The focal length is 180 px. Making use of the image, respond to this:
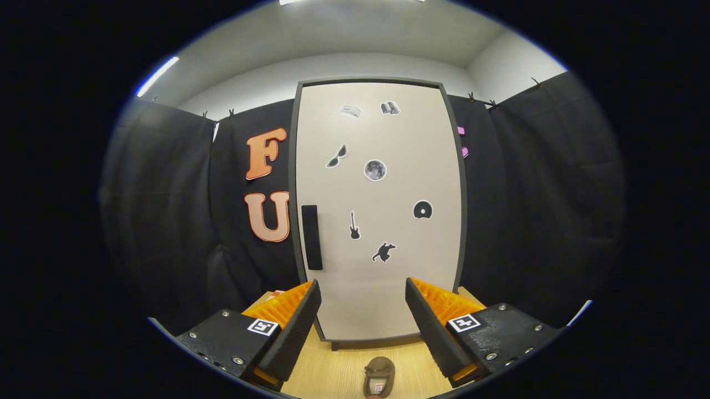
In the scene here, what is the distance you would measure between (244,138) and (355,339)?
1.179 m

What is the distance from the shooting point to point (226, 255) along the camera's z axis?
82.6 cm

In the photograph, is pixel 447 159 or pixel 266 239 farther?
pixel 266 239

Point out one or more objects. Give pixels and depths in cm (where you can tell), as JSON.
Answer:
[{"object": "shoe cabinet", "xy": [379, 221], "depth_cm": 33.5}, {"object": "disc", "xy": [422, 209], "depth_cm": 33.7}, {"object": "dark upright handle", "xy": [312, 236], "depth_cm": 31.8}, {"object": "moon", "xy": [375, 170], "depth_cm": 33.2}, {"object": "light wood desk", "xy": [344, 372]}, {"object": "guitar", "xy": [355, 225], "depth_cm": 33.3}]

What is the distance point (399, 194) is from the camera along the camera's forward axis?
335 millimetres

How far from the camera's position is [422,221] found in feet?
1.107

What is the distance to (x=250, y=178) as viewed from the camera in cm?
83.1

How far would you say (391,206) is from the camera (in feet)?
1.098

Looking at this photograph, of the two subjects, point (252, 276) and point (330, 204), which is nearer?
point (330, 204)

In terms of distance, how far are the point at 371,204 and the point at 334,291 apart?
8.59 inches

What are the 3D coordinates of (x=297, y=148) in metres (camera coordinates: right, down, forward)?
(-0.124, -0.131, 0.325)

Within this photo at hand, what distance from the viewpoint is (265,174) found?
0.823m

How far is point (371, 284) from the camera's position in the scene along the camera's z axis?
33.7 centimetres

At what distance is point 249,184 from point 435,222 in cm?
90.3

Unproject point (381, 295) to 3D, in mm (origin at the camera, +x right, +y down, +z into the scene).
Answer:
(45, 215, 339)

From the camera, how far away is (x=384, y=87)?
1.073 ft

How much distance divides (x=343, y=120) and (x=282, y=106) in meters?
0.819
